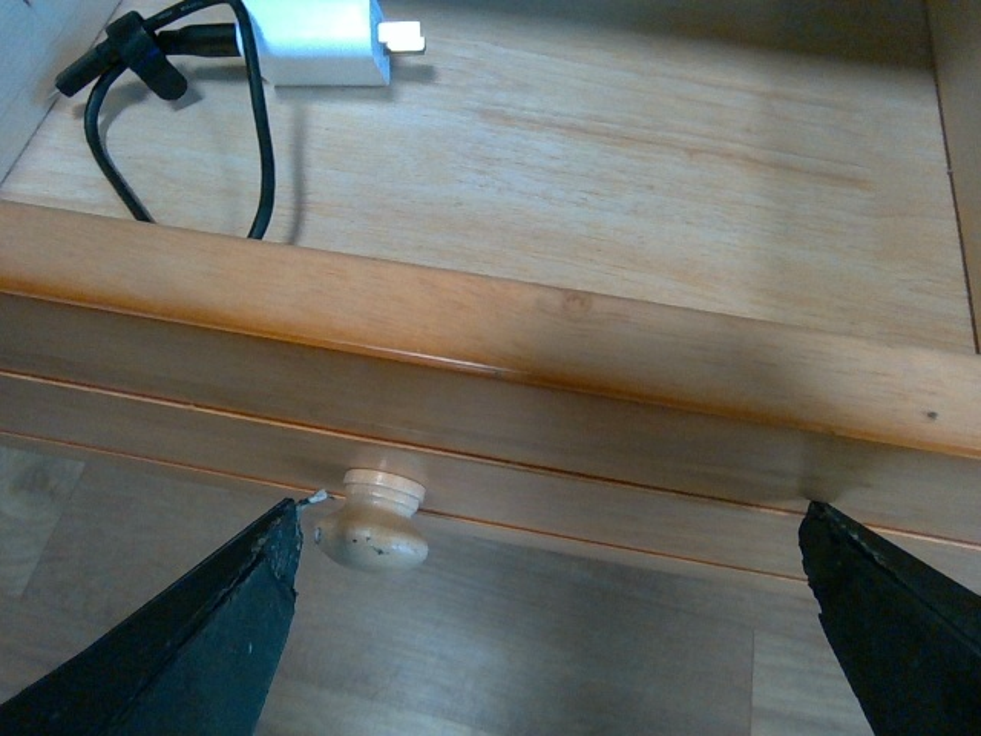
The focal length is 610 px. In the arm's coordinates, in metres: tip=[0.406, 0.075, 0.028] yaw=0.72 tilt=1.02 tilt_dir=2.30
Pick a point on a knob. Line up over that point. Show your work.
Knob: at (371, 523)
Going straight down, the gripper lands at: (507, 659)
Error right in the image ~ -0.028 m
Error up in the image ~ 0.000 m
Image right, in the arm's axes = (cos(yaw), sin(yaw)) = (cos(0.72), sin(0.72)) = (0.752, 0.659)
Image up, in the arm's axes = (-sin(yaw), cos(yaw)) = (-0.659, 0.752)
Move = error right * image right + error up * image up = -0.028 * (0.752, 0.659) + 0.000 * (-0.659, 0.752) = (-0.021, -0.018) m
Goal = tip + move = (0.406, 0.075) + (-0.021, -0.018) = (0.385, 0.057) m
Distance to move = sqrt((-0.021)**2 + (-0.018)**2) = 0.028 m
Lined up to begin with (within 0.02 m)? 0.028 >= 0.02, so no
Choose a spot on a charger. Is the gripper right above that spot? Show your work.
Charger: at (314, 37)
Going straight down, the gripper lands at: (507, 659)
Error right in the image ~ -0.064 m
Error up in the image ~ 0.156 m
Image right, in the arm's axes = (cos(yaw), sin(yaw)) = (cos(0.72), sin(0.72)) = (0.752, 0.659)
Image up, in the arm's axes = (-sin(yaw), cos(yaw)) = (-0.659, 0.752)
Move = error right * image right + error up * image up = -0.064 * (0.752, 0.659) + 0.156 * (-0.659, 0.752) = (-0.151, 0.075) m
Goal = tip + move = (0.406, 0.075) + (-0.151, 0.075) = (0.255, 0.150) m
Distance to move = sqrt((-0.151)**2 + 0.075**2) = 0.169 m
Lined up (within 0.02 m)? 0.169 >= 0.02, so no
